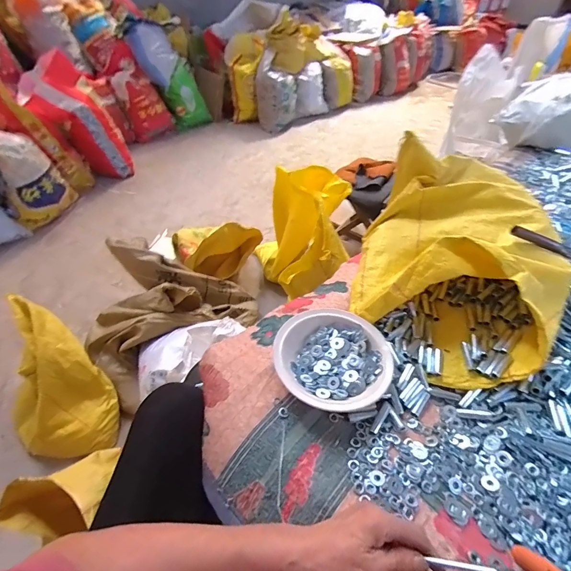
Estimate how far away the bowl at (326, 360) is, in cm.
52.2
